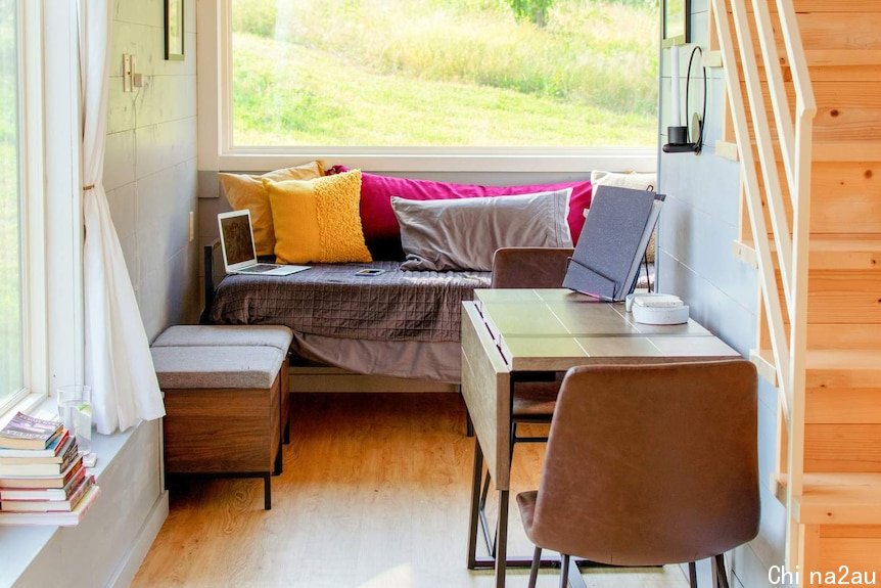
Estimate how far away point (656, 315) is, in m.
2.78
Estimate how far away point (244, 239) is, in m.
4.62
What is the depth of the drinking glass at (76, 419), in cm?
291.6
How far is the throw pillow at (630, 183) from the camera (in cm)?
487.1
